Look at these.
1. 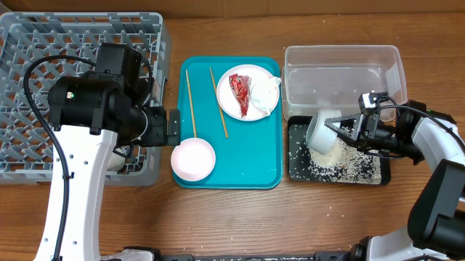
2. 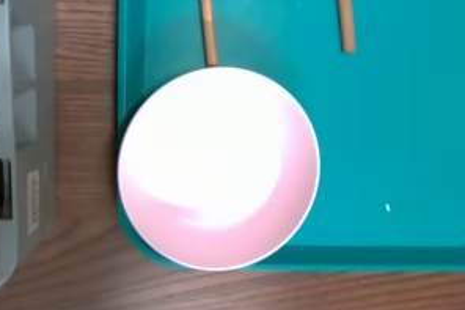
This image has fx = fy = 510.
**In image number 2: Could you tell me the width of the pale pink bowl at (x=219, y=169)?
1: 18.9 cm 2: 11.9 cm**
2

